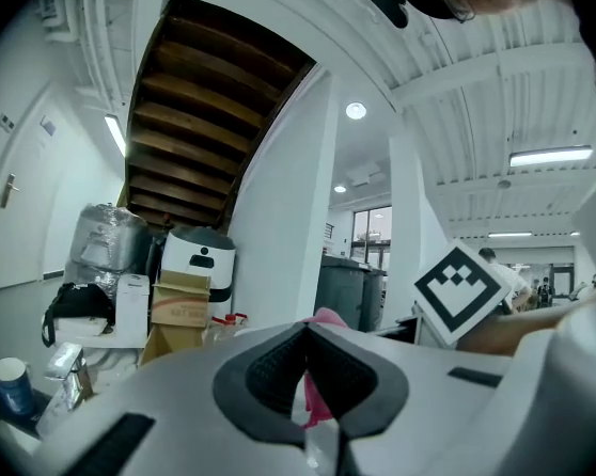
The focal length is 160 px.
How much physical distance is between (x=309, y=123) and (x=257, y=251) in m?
0.946

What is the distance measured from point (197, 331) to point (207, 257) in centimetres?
48.3

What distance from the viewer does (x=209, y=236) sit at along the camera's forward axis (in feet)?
3.570

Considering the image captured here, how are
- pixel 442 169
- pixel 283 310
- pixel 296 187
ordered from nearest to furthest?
1. pixel 283 310
2. pixel 296 187
3. pixel 442 169

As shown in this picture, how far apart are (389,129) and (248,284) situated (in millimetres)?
1934

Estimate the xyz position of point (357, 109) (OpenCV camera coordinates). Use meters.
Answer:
(1.387, -3.124, 3.173)

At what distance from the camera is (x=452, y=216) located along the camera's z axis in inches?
111.69

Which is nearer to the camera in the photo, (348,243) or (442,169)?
(442,169)

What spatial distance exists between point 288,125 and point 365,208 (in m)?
6.455

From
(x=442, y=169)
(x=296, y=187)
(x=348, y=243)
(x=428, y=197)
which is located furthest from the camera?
(x=348, y=243)

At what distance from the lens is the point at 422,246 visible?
3.333 ft

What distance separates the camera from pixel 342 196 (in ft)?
23.468

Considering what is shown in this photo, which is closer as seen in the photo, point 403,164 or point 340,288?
point 340,288

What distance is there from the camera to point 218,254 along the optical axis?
109.6 cm

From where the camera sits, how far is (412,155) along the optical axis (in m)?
1.166

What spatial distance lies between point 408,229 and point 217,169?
1893 millimetres

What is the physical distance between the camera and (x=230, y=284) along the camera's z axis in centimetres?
118.5

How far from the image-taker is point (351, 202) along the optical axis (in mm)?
7230

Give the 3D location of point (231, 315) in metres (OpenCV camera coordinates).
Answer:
(-0.412, 0.470, 0.891)

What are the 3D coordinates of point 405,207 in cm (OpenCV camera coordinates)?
(87.0, -25.6, 115.4)

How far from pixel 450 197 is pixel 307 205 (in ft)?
10.809

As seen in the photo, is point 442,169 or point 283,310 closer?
point 283,310

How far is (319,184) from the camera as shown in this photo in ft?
2.431
